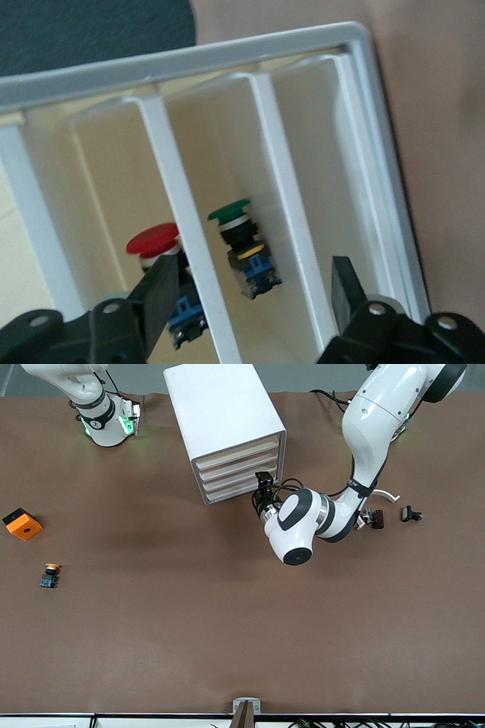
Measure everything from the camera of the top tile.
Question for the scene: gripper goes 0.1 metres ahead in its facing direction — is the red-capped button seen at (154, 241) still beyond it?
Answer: No.
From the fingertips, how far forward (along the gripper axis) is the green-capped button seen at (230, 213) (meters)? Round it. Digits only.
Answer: 0.14
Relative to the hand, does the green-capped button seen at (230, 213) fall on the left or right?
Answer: left
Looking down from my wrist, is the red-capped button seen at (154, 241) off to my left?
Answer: Yes.
